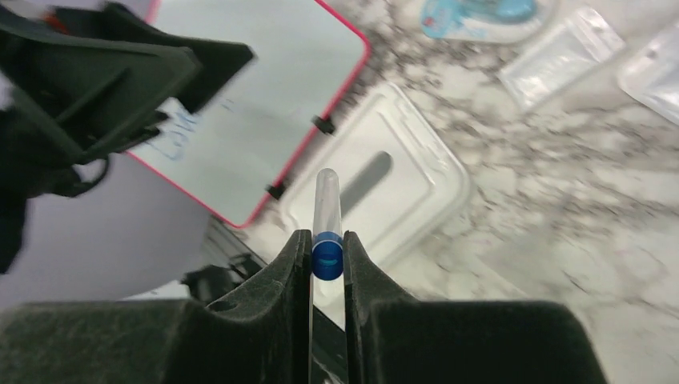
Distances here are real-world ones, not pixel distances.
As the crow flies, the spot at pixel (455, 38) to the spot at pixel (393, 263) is 28.9 cm.
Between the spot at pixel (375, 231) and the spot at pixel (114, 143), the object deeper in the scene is the spot at pixel (375, 231).
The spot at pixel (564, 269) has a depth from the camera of 31.2 cm.
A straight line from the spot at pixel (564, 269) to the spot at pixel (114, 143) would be 36.2 cm long.
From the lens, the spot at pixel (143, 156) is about 63.3 cm away.
